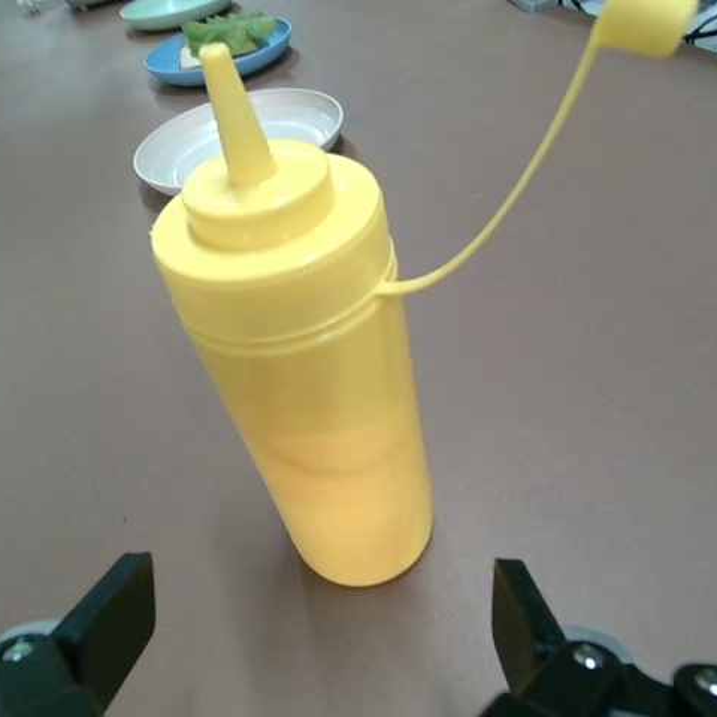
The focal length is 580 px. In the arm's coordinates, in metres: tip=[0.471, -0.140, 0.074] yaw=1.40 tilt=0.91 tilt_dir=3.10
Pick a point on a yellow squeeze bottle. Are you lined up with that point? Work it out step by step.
Yellow squeeze bottle: at (305, 375)
Going straight down, the gripper lands at: (373, 661)
Gap right in the image ≈ 0.004 m
Gap up in the image ≈ 0.029 m
Image right, in the arm's axes = (cos(yaw), sin(yaw)) = (cos(1.40), sin(1.40)) = (0.170, 0.985)
Image up, in the arm's axes = (-sin(yaw), cos(yaw)) = (-0.985, 0.170)
Move = gap right × image right + gap up × image up = 0.004 × (0.170, 0.985) + 0.029 × (-0.985, 0.170) = (-0.028, 0.009) m
Target = tip + move = (0.471, -0.140) + (-0.028, 0.009) = (0.443, -0.131) m
Distance to move = √((-0.028)² + 0.009²) = 0.029 m
Lined up (within 0.02 m)? 0.029 ≥ 0.02, so no
